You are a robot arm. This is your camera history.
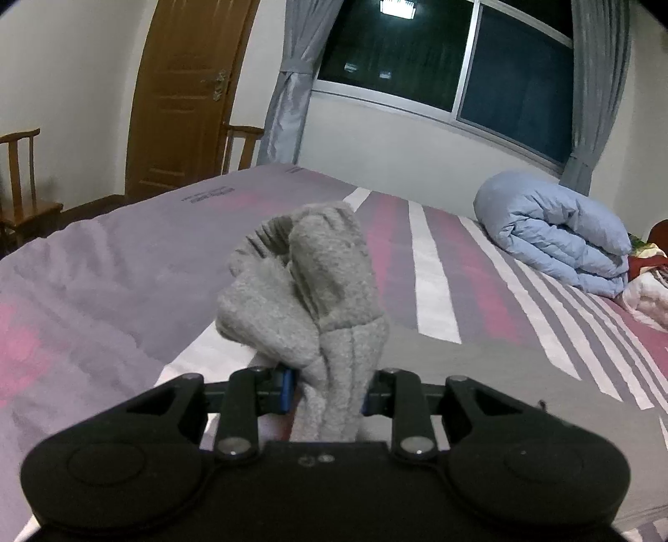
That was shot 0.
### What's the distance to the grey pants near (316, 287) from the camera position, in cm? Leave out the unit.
11.8

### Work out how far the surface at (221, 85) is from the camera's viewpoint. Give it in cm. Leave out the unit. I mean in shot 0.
148.0

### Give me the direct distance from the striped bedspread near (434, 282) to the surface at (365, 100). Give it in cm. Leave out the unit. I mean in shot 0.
143.0

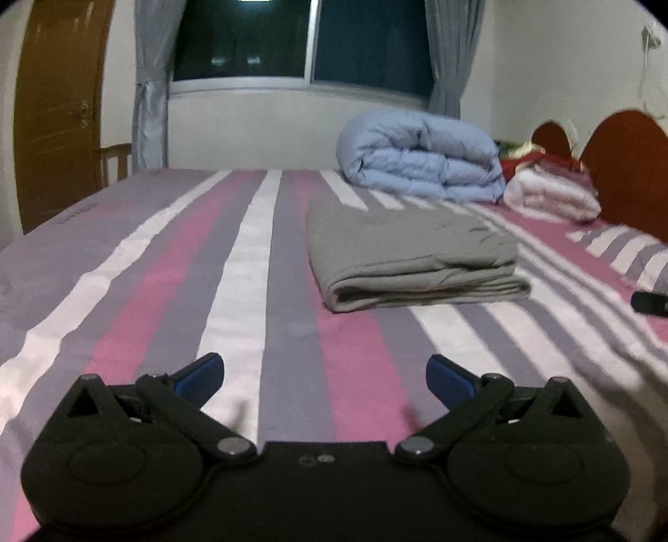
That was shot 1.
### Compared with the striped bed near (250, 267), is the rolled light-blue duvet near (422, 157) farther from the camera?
yes

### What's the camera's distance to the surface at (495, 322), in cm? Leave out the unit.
30.7

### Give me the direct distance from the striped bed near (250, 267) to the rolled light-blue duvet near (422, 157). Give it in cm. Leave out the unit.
73.1

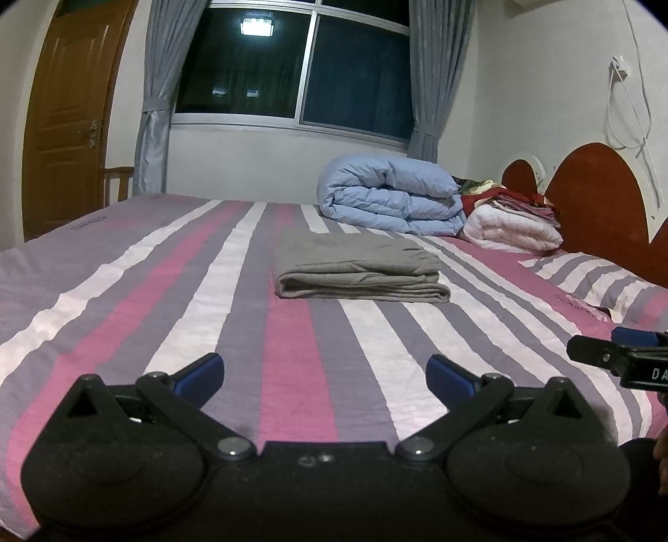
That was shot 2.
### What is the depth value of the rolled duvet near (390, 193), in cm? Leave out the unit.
106.3

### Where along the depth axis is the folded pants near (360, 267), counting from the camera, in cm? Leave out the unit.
45.5

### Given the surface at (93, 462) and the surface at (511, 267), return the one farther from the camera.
surface at (511, 267)

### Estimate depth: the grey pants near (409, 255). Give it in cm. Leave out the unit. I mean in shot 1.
32.0

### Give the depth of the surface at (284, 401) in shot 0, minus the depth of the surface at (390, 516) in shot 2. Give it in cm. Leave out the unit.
6.3

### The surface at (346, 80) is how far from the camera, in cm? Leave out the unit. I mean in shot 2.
173.3

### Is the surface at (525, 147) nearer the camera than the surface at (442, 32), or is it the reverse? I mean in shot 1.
surface at (525, 147)

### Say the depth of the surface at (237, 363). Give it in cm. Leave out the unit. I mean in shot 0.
24.7

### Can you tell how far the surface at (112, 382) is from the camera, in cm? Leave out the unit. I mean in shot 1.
18.8

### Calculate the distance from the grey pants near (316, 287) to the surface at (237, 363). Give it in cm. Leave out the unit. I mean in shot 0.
16.1

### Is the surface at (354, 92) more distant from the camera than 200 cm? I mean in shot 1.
no

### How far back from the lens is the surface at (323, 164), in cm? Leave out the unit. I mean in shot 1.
170.5

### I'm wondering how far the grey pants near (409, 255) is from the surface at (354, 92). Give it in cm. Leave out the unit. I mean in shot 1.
166.5

